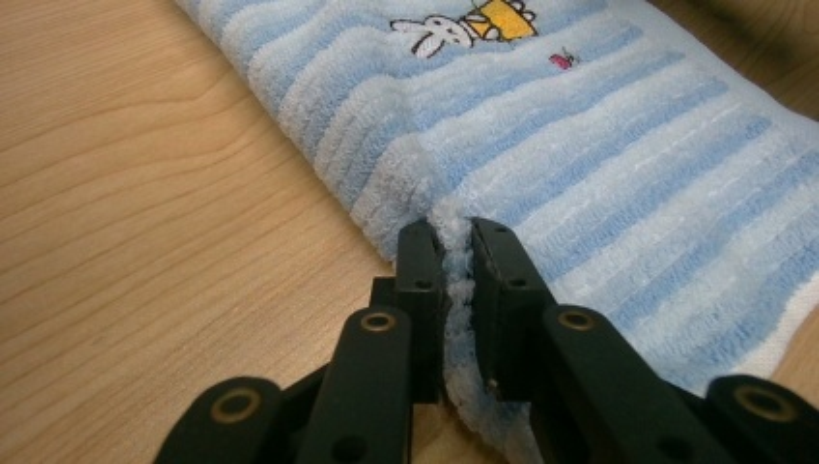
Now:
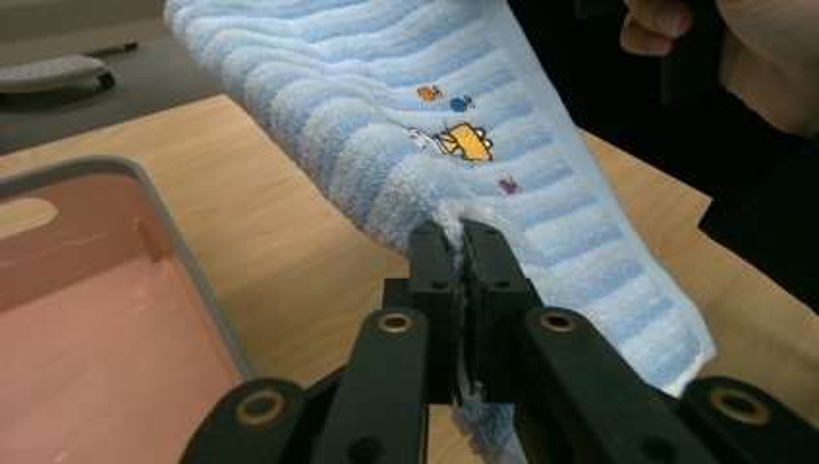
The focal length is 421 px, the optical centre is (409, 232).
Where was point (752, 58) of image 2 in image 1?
out of view
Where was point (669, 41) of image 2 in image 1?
out of view
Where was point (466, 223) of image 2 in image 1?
moved
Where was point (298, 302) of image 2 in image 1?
[71, 81]
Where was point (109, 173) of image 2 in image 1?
out of view
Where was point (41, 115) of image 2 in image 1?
out of view
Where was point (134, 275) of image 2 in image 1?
out of view
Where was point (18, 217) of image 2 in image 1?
out of view
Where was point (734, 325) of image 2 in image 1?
out of view
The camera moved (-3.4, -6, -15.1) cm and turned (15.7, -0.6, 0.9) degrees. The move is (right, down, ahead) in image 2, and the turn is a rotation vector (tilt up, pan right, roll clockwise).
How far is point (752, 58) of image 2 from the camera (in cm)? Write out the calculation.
In image 1: out of view, so can't triangulate
Estimated depth: about 18.2 cm
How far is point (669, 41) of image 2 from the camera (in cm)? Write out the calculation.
In image 1: out of view, so can't triangulate
Estimated depth: about 19.6 cm
